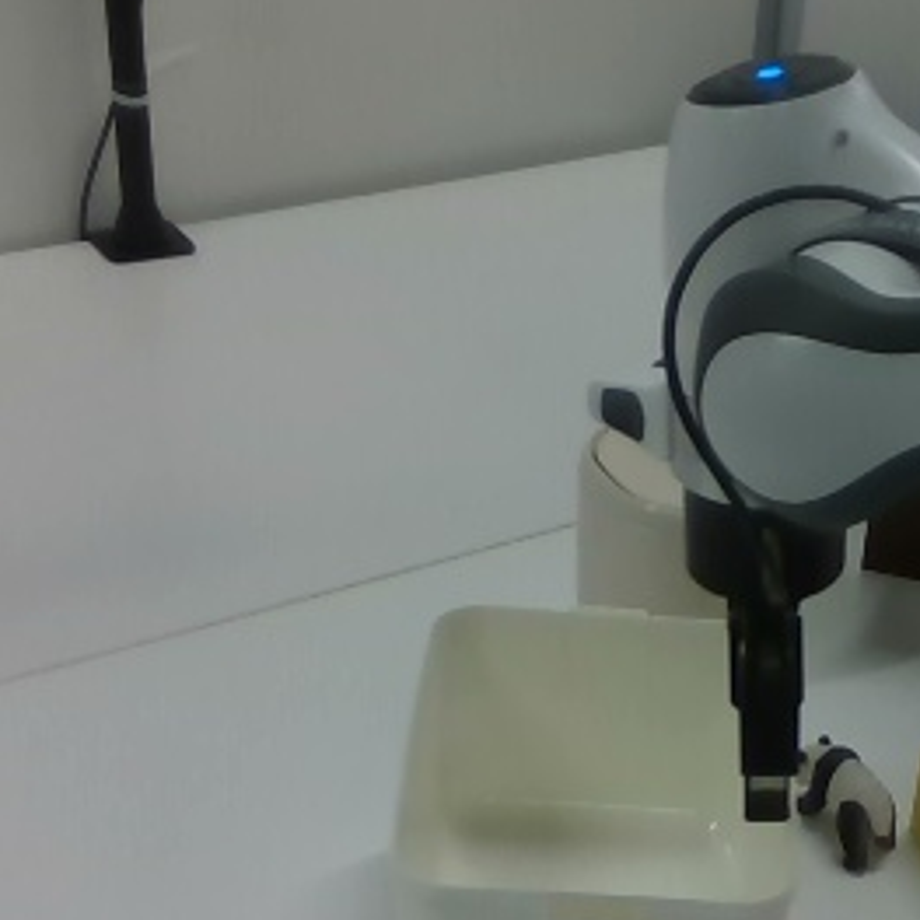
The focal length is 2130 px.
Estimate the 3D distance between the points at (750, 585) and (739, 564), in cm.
1.2
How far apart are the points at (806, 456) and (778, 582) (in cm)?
18.9
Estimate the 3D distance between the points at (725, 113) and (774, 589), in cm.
21.8
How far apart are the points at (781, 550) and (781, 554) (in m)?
0.002
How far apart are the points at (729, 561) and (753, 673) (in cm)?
5.1
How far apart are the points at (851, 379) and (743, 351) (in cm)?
4.3
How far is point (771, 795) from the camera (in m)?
0.993
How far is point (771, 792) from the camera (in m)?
0.992
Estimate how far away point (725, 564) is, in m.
0.947
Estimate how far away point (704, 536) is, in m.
0.949
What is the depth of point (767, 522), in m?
0.952
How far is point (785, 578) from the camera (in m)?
0.948
